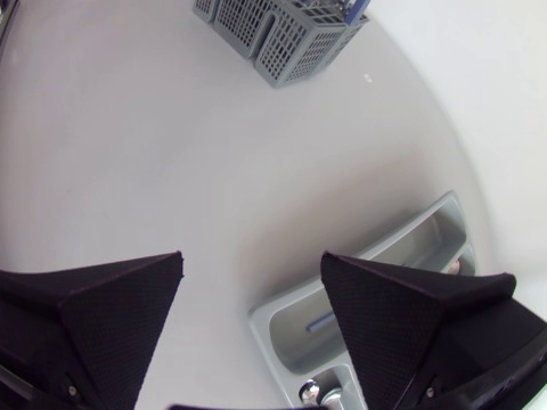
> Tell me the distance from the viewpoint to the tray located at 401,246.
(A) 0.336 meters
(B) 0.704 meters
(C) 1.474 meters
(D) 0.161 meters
(A) 0.336 meters
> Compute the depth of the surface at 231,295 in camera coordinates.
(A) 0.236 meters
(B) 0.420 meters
(A) 0.236 meters
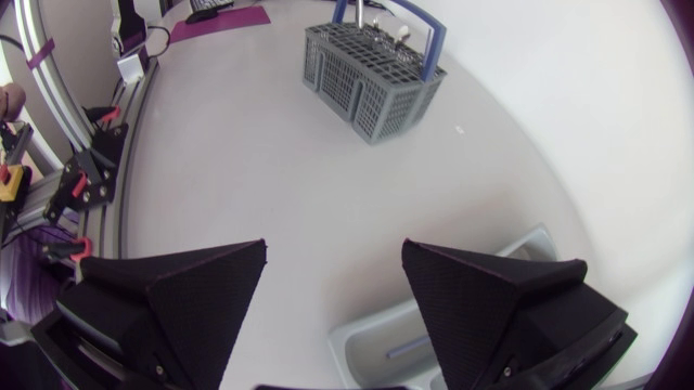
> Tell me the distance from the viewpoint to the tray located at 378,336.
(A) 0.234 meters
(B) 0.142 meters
(A) 0.234 meters
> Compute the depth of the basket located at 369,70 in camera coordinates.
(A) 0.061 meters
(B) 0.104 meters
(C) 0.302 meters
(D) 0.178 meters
(C) 0.302 meters
